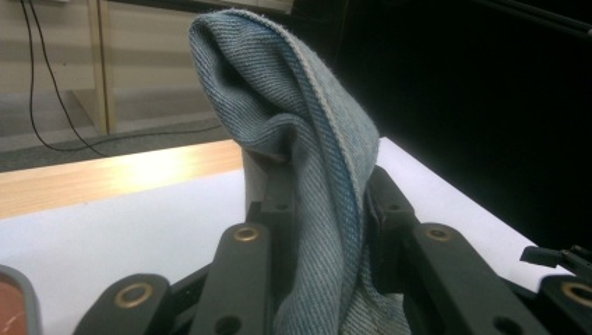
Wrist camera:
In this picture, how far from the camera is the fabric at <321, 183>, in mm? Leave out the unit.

86

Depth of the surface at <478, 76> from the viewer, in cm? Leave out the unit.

109.4

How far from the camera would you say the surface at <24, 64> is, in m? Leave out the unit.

1.049

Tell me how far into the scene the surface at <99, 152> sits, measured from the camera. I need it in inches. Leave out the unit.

51.9

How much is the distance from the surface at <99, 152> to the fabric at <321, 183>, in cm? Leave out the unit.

150.9

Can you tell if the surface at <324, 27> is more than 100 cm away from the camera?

yep

